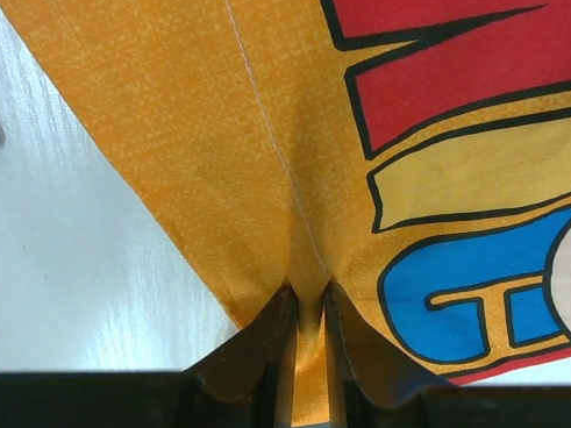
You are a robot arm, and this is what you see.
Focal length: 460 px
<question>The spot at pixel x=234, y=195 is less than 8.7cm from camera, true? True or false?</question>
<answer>False.</answer>
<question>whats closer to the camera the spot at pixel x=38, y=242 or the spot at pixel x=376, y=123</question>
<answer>spot at pixel x=376, y=123</answer>
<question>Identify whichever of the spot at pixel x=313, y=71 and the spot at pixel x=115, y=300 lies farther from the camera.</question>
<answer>spot at pixel x=115, y=300</answer>
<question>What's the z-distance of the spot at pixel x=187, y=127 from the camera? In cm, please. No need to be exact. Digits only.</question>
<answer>11</answer>
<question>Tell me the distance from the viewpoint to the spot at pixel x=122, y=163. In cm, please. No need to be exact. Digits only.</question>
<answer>12</answer>
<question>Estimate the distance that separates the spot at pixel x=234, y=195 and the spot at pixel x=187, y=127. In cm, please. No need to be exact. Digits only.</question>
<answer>2</answer>
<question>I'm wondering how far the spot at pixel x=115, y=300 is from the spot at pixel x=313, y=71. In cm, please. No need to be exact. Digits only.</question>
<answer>9</answer>
